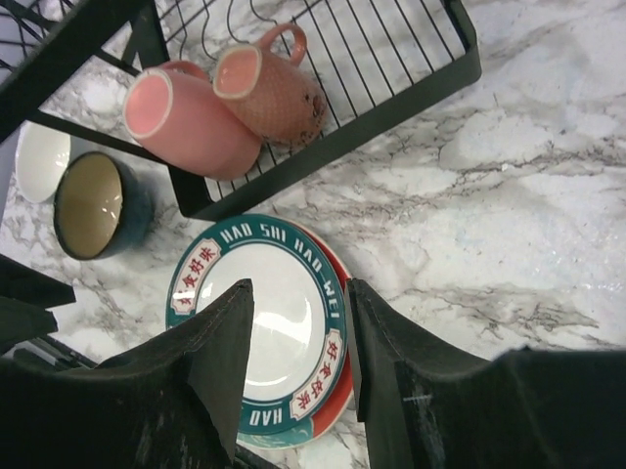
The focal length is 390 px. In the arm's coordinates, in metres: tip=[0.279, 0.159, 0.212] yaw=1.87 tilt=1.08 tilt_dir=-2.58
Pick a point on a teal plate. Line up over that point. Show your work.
Teal plate: at (298, 344)
Where the gripper would land: (415, 289)
Error right in the image ≈ -0.104 m
Error up in the image ≈ -0.048 m
Image right, in the arm's axes = (cos(yaw), sin(yaw)) = (cos(1.87), sin(1.87)) = (-0.295, 0.956)
Image up, in the arm's axes = (-sin(yaw), cos(yaw)) = (-0.956, -0.295)
Move = error right × image right + error up × image up = -0.104 × (-0.295, 0.956) + (-0.048) × (-0.956, -0.295) = (0.077, -0.085) m
Goal = tip + move = (0.279, 0.159) + (0.077, -0.085) = (0.356, 0.074) m
Length of the move = √(0.077² + (-0.085)²) = 0.115 m
Already lined up (within 0.02 m)? 0.115 ≥ 0.02, so no
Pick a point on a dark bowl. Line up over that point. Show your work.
Dark bowl: at (103, 207)
Where the gripper would land: (415, 289)
Error right in the image ≈ -0.371 m
Error up in the image ≈ 0.108 m
Image right, in the arm's axes = (cos(yaw), sin(yaw)) = (cos(1.87), sin(1.87)) = (-0.295, 0.956)
Image up, in the arm's axes = (-sin(yaw), cos(yaw)) = (-0.956, -0.295)
Move = error right × image right + error up × image up = -0.371 × (-0.295, 0.956) + 0.108 × (-0.956, -0.295) = (0.006, -0.387) m
Goal = tip + move = (0.279, 0.159) + (0.006, -0.387) = (0.285, -0.228) m
Length of the move = √(0.006² + (-0.387)²) = 0.387 m
Already lined up (within 0.02 m)? 0.387 ≥ 0.02, so no
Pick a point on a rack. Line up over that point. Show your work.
Rack: at (385, 59)
Where the gripper would land: (415, 289)
Error right in the image ≈ -0.013 m
Error up in the image ≈ 0.211 m
Image right, in the arm's axes = (cos(yaw), sin(yaw)) = (cos(1.87), sin(1.87)) = (-0.295, 0.956)
Image up, in the arm's axes = (-sin(yaw), cos(yaw)) = (-0.956, -0.295)
Move = error right × image right + error up × image up = -0.013 × (-0.295, 0.956) + 0.211 × (-0.956, -0.295) = (-0.198, -0.075) m
Goal = tip + move = (0.279, 0.159) + (-0.198, -0.075) = (0.081, 0.084) m
Length of the move = √((-0.198)² + (-0.075)²) = 0.212 m
Already lined up (within 0.02 m)? 0.212 ≥ 0.02, so no
